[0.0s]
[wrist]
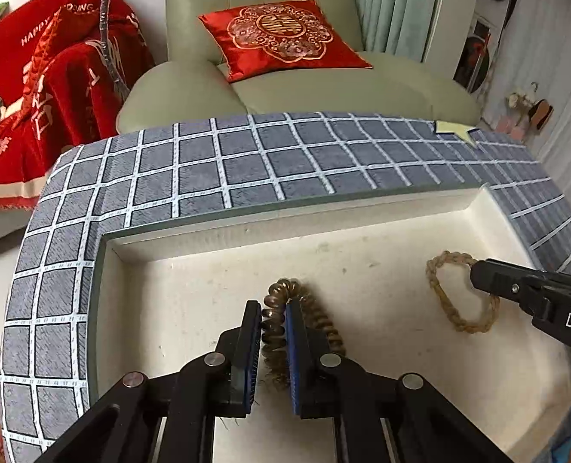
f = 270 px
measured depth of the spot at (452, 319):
5.5 inches
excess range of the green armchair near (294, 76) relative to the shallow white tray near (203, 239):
16.7 inches
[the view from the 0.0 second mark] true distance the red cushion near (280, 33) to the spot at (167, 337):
30.3 inches
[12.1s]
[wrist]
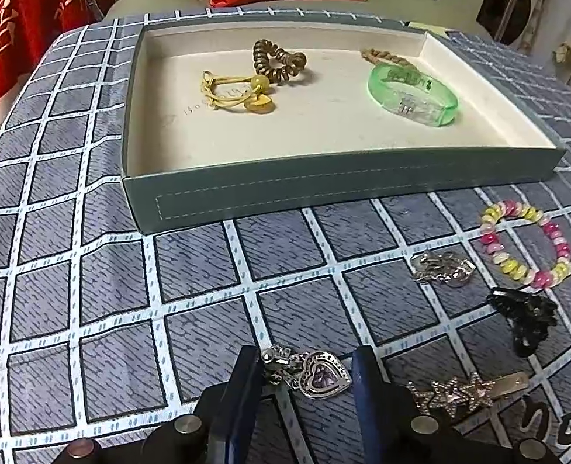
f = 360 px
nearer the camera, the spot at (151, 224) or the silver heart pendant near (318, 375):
the silver heart pendant near (318, 375)
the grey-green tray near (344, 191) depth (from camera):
7.0 inches
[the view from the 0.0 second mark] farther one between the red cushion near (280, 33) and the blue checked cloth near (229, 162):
the red cushion
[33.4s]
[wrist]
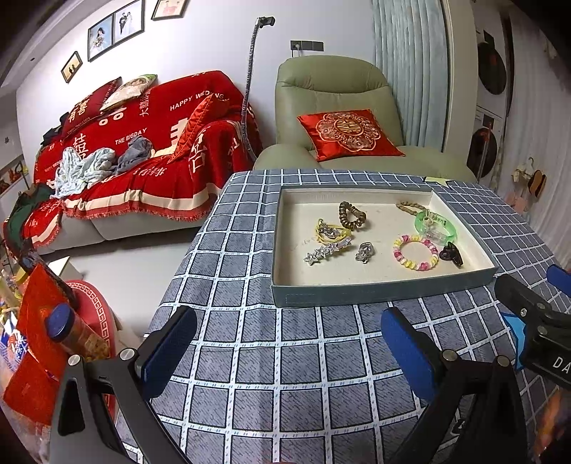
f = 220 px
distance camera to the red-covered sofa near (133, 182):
33.8 inches
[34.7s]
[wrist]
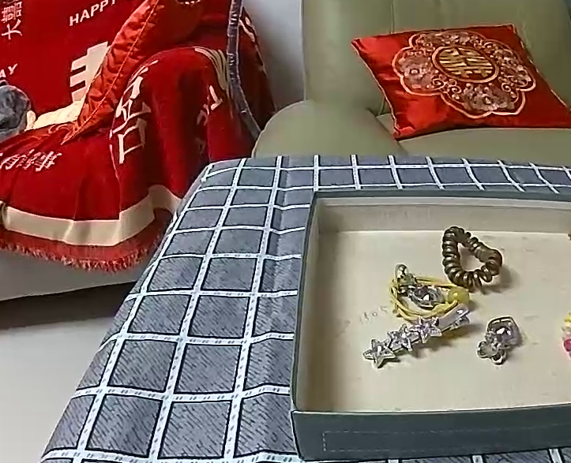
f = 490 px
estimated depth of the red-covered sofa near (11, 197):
37.4 inches
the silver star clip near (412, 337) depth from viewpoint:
9.9 inches
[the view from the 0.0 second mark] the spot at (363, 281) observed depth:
6.1 inches
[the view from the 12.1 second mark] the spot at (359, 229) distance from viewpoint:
6.9 inches
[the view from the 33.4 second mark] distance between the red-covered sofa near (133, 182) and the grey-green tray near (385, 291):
44.6 inches
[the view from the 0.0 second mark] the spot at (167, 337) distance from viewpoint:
4.9 inches
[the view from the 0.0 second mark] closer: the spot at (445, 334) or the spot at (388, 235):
the spot at (445, 334)
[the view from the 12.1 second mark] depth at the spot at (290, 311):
5.6 inches
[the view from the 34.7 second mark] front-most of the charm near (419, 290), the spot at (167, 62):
the charm near (419, 290)
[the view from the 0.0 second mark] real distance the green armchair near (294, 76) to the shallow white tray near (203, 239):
22.7 inches
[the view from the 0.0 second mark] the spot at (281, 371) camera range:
4.5 inches
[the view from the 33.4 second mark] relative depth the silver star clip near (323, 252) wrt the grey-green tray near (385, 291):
2.5 inches
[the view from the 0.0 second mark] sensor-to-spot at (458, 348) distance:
5.1 inches
